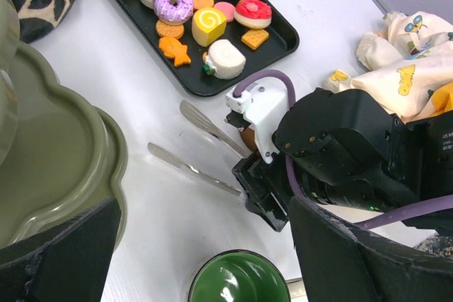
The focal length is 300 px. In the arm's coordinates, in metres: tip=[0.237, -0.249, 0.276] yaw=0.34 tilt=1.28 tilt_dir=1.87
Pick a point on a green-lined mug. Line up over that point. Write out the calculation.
Green-lined mug: at (238, 299)
Spot straight below the gripper: (179, 256)
Gap right in the picture ≈ 0.073 m
Gap up in the picture ≈ -0.052 m
Picture right, in the arm's axes = (cos(yaw), sin(yaw)) = (cos(0.34), sin(0.34)) = (0.943, 0.333)
Picture up, in the arm's axes = (-sin(yaw), cos(yaw)) = (-0.333, 0.943)
Move = gap right * picture right + gap up * picture up = 0.073 * (0.943, 0.333) + (-0.052) * (-0.333, 0.943) = (0.086, -0.025) m
New position = tip + move = (0.237, -0.249) + (0.086, -0.025) = (0.323, -0.274) m
Length of the move = sqrt(0.086^2 + (-0.025)^2) = 0.090 m
Lined up before moving (within 0.02 m)? 0.090 >= 0.02, so no
